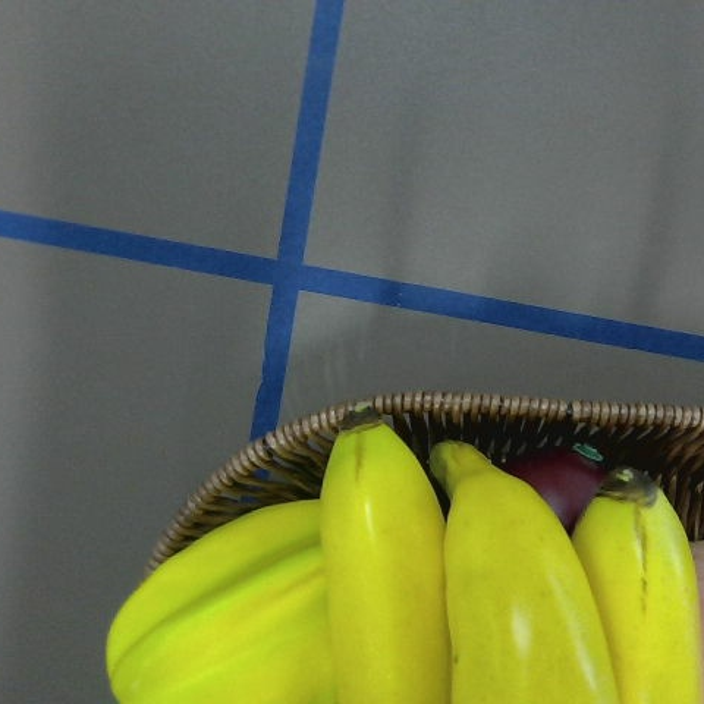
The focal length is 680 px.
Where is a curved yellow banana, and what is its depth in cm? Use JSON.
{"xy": [528, 637], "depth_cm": 13.1}
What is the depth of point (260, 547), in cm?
19.3
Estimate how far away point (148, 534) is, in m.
0.28
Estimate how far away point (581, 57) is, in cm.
23.7
